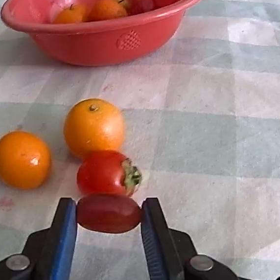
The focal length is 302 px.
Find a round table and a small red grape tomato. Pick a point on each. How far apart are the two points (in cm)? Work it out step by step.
Round table: at (278, 134), depth ≈ 18.4 cm
Small red grape tomato: at (109, 213), depth ≈ 11.8 cm
Gap in the image plane ≈ 12.1 cm
Depth gap = 18.4 − 11.8 = 6.6 cm
Total distance = √(gap in the image plane² + depth gap²) = √(12.1² + 6.6²) = 13.8 cm
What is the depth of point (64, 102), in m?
0.241
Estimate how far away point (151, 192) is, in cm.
17.2
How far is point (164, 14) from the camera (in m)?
0.200
